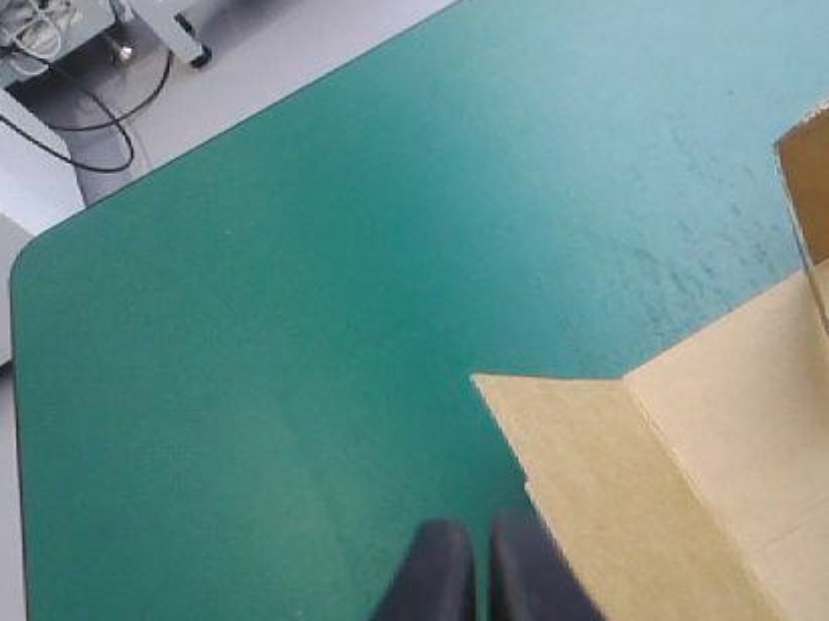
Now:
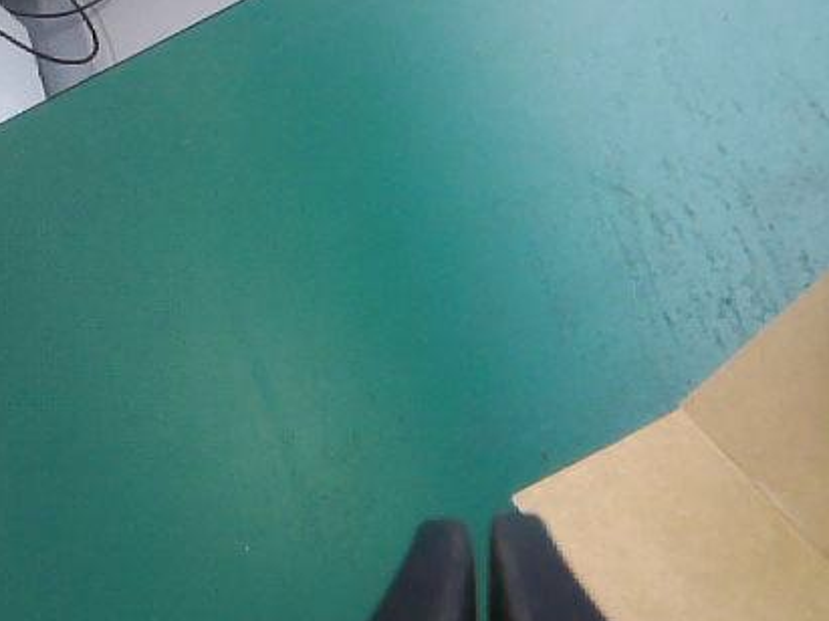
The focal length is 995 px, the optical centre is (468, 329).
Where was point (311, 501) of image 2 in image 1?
[359, 566]
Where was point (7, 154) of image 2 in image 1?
[60, 254]
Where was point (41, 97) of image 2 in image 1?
[81, 205]
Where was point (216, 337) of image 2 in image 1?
[262, 415]
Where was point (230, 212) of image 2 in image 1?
[272, 296]
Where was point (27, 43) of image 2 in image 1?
[66, 155]
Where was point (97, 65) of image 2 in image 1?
[133, 172]
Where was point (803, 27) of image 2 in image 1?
[804, 95]
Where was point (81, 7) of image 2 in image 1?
[117, 119]
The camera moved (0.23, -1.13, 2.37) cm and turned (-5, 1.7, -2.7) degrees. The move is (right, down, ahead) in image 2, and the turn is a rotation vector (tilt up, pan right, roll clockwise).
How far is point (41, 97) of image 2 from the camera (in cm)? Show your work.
Match in image 1: (81, 205)
Lens distortion: small
Without the rotation = (81, 205) rotated by (5, -1.7, 2.7) degrees = (49, 94)
Shift in x = 49 - 41 = 8 px, too small to triangulate
Depth ≈ 194.6 cm
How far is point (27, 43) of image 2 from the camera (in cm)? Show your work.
Match in image 1: (66, 155)
Lens distortion: small
Without the rotation = (66, 155) rotated by (5, -1.7, 2.7) degrees = (34, 41)
Shift in x = 34 - 27 = 7 px, too small to triangulate
Depth ≈ 203.8 cm
